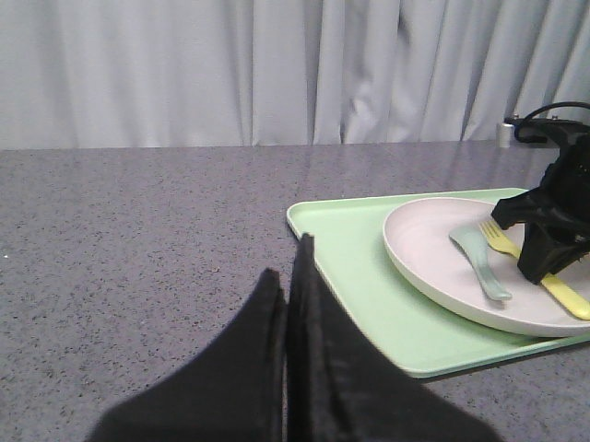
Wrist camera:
### Say the depth of pixel (53, 374). Tell me briefly.
12.0 inches, roughly.

### How much further away from here is pixel (332, 64) than pixel (494, 201)? Tell me briefly.
About 3.8 inches further away.

### In this picture, how far from the camera is pixel (508, 270)? Tell me briefly.
17.9 inches or so.

### What's the camera depth reading for pixel (454, 322)? Tell me briefly.
Close to 15.0 inches.

